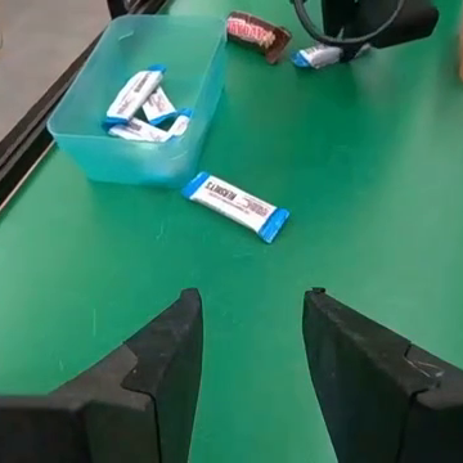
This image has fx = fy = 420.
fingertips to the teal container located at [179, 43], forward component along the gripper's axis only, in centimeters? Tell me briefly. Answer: 39.6 cm from the fingertips.
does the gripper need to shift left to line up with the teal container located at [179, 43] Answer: yes
